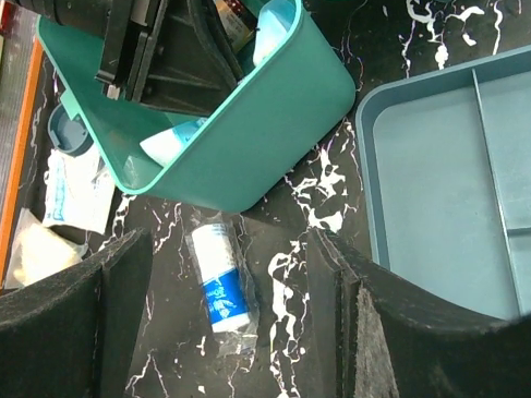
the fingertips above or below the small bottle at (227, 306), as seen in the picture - above
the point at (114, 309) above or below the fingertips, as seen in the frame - below
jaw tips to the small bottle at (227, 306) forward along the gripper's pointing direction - 0.06 m
